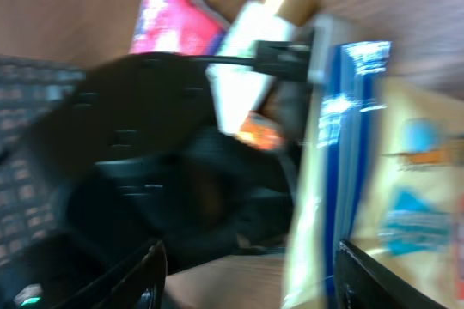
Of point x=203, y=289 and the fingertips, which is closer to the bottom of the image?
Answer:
point x=203, y=289
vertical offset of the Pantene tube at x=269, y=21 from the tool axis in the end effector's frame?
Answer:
up by 3.0 in
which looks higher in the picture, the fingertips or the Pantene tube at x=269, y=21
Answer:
the Pantene tube at x=269, y=21
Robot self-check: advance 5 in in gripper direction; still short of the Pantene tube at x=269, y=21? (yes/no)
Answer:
yes
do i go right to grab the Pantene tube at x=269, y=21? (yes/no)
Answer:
yes
